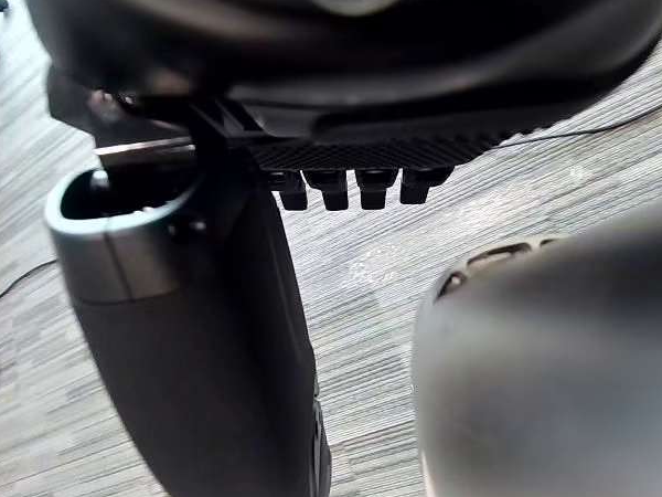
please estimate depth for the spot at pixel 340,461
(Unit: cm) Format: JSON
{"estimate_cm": 56.8}
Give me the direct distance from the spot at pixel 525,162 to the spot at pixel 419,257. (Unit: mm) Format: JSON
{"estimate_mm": 227}
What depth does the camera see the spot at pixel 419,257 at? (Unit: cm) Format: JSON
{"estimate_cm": 56.6}
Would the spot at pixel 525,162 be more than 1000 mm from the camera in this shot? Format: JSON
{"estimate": false}
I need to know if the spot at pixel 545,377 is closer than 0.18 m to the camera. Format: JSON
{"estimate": true}
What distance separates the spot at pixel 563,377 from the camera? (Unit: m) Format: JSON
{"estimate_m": 0.092}
